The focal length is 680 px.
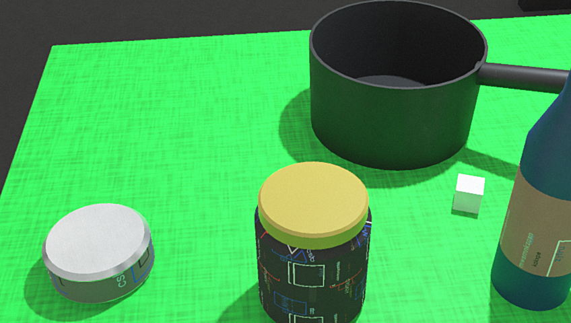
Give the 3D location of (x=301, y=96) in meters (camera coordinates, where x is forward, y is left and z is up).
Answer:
(0.745, -0.018, 0.072)

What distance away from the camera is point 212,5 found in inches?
107.00

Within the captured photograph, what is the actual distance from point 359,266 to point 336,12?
0.32 m

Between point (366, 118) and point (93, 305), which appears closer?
point (93, 305)

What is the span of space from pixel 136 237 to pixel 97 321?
2.75 inches

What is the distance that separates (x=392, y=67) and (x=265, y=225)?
364 mm

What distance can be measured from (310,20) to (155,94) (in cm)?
192.4

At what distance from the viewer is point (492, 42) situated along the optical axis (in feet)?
2.72

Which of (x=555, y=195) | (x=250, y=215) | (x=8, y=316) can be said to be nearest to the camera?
(x=555, y=195)

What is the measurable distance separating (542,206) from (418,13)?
0.32 metres

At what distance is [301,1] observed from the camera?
2.73 meters

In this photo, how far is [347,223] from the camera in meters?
0.44

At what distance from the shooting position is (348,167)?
2.134ft

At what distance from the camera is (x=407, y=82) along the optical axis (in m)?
0.76

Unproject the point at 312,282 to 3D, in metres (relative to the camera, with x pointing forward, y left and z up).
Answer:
(0.460, -0.018, -0.083)

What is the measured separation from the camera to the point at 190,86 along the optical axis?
0.76 meters

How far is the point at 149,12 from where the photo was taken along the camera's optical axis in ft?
8.79

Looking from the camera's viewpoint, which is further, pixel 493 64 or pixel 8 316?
pixel 493 64

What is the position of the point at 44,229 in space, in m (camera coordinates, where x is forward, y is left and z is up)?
(0.594, 0.212, -0.060)

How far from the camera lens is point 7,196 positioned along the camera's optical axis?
2.059 ft

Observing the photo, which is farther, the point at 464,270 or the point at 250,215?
the point at 250,215

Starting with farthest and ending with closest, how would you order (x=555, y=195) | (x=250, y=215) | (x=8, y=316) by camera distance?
(x=250, y=215) → (x=8, y=316) → (x=555, y=195)

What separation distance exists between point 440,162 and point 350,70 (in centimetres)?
16.3
